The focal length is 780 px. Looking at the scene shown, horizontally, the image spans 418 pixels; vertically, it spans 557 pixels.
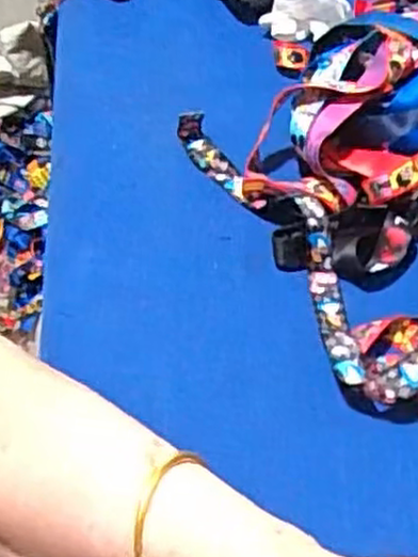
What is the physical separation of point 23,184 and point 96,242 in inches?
26.05

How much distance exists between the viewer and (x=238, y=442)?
0.460 meters

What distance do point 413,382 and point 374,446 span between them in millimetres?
42

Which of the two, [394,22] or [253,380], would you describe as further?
[394,22]

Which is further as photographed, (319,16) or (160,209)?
(319,16)

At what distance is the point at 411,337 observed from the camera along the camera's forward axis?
50.4cm

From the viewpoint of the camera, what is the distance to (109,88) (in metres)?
0.675

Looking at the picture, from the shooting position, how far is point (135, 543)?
0.366 meters

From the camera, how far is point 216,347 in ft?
1.656

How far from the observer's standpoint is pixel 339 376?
1.559 ft

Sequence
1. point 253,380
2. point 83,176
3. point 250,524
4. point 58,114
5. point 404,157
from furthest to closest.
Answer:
point 58,114 → point 83,176 → point 404,157 → point 253,380 → point 250,524

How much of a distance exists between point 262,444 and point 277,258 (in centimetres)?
13.3

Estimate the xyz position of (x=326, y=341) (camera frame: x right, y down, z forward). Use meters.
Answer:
(0.072, 0.037, 0.487)

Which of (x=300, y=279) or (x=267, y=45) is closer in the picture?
(x=300, y=279)

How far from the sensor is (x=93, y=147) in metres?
0.619

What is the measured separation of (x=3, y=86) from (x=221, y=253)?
2.441 feet

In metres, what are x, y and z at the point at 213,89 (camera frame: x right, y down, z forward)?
(0.004, -0.162, 0.656)

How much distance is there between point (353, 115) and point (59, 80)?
0.282m

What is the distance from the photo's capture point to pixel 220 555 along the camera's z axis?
356 millimetres

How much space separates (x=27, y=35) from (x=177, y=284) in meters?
0.745

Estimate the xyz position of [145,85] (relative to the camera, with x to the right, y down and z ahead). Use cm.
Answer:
(-5.6, -16.9, 67.0)

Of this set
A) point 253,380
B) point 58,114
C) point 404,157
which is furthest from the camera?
point 58,114

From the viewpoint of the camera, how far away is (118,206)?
1.890ft
